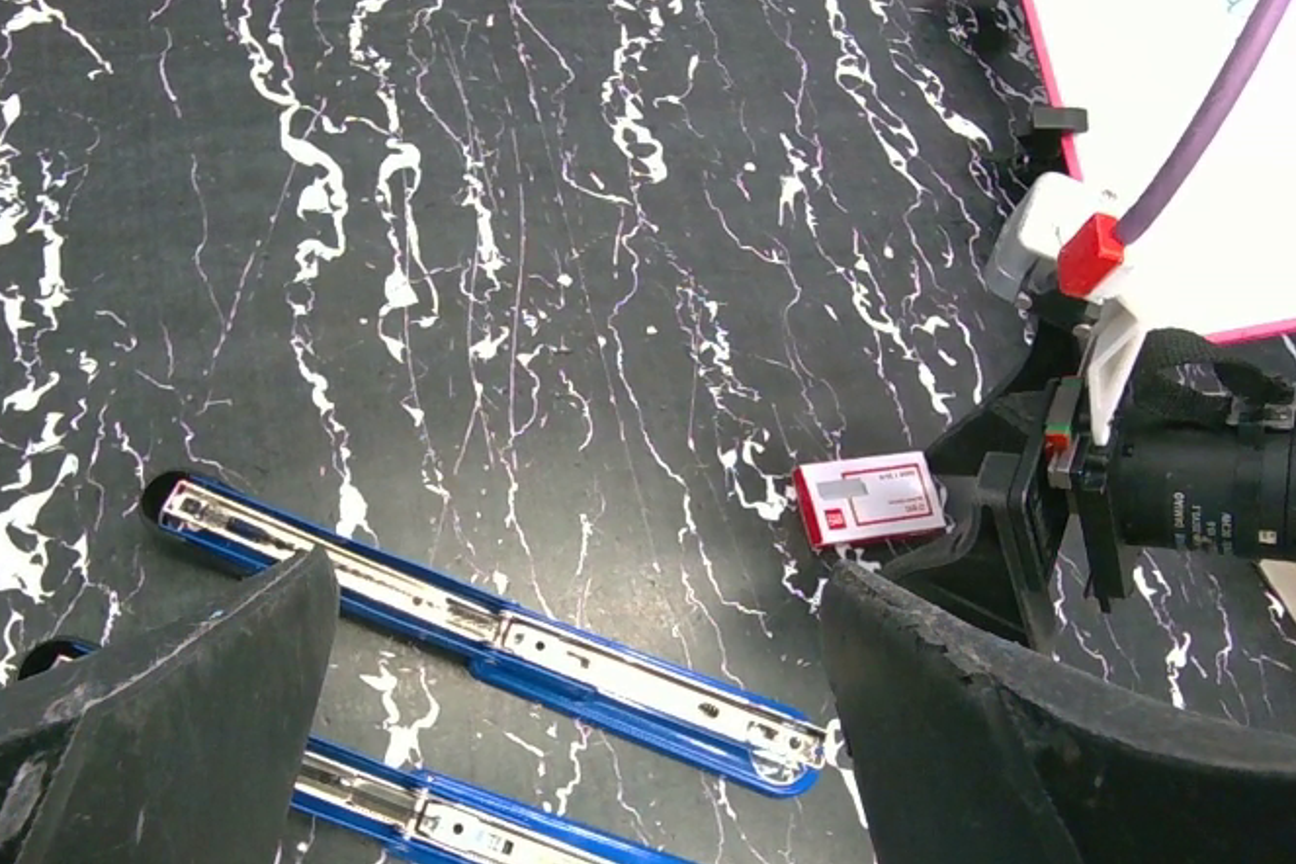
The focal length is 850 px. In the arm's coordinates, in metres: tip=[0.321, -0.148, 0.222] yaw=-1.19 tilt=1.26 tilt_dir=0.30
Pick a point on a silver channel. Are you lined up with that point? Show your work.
Silver channel: at (786, 743)
Where the gripper would land if lowered straight down: (452, 698)
Error right in the image: about 0.132 m
Error up in the image: about -0.017 m
Image right, in the arm's axes = (cos(yaw), sin(yaw)) = (cos(-1.19), sin(-1.19)) = (0.372, -0.928)
Image up, in the arm's axes = (-sin(yaw), cos(yaw)) = (0.928, 0.372)
Move = error right * image right + error up * image up = 0.132 * (0.372, -0.928) + (-0.017) * (0.928, 0.372) = (0.033, -0.129) m
New position = tip + move = (0.321, -0.148) + (0.033, -0.129) = (0.354, -0.277) m
Distance to move = sqrt(0.033^2 + (-0.129)^2) = 0.133 m
Lined up (within 0.02 m)? 0.133 >= 0.02, so no
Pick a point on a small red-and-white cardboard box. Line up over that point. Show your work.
Small red-and-white cardboard box: at (866, 499)
Where the gripper would land if lowered straight down: (452, 698)
Error right in the image: about 0.192 m
Error up in the image: about 0.097 m
Image right, in the arm's axes = (cos(yaw), sin(yaw)) = (cos(-1.19), sin(-1.19)) = (0.372, -0.928)
Image up, in the arm's axes = (-sin(yaw), cos(yaw)) = (0.928, 0.372)
Move = error right * image right + error up * image up = 0.192 * (0.372, -0.928) + 0.097 * (0.928, 0.372) = (0.161, -0.142) m
New position = tip + move = (0.321, -0.148) + (0.161, -0.142) = (0.482, -0.290) m
Distance to move = sqrt(0.161^2 + (-0.142)^2) = 0.215 m
Already lined up (within 0.02 m)? 0.215 >= 0.02, so no
